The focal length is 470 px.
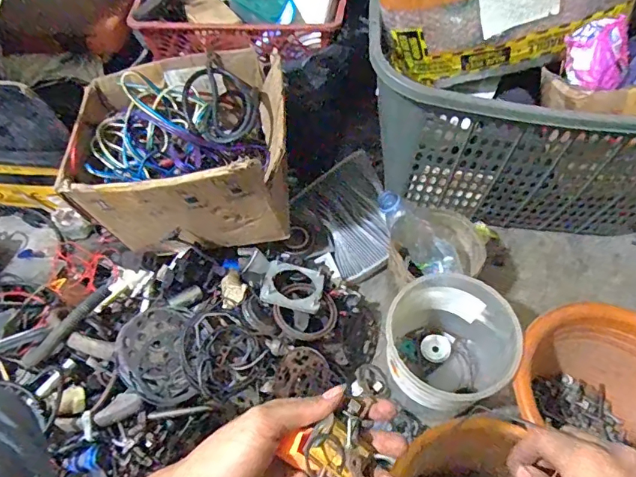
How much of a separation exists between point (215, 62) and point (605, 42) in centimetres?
53.6

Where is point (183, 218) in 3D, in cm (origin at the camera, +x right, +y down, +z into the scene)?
(-19.6, -2.9, 69.4)

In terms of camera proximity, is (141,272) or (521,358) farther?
(141,272)

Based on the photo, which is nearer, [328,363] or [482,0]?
[482,0]

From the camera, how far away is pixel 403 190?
2.615 feet

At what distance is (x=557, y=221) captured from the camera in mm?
820

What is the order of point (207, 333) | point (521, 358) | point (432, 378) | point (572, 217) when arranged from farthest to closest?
point (572, 217) → point (432, 378) → point (207, 333) → point (521, 358)

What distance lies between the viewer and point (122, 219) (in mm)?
693

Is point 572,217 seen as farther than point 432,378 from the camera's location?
Yes

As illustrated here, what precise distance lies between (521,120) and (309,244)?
40.1cm

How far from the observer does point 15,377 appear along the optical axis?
2.164 ft

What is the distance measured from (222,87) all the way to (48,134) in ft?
0.864

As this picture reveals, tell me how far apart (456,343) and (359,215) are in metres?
0.281

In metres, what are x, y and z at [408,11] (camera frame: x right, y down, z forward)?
(0.121, -0.304, 0.635)

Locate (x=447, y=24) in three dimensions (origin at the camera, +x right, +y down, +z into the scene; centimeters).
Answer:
(17.6, -29.0, 64.2)

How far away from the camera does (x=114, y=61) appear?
85.5 cm

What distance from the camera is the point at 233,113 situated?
78.5 cm

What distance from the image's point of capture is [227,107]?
774 millimetres

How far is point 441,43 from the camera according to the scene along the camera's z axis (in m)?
0.667

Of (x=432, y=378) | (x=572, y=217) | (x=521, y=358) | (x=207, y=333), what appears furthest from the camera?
(x=572, y=217)

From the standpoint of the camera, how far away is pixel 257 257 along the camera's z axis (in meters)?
0.773

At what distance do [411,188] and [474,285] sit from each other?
0.214 meters

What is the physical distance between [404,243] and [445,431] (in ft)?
0.984
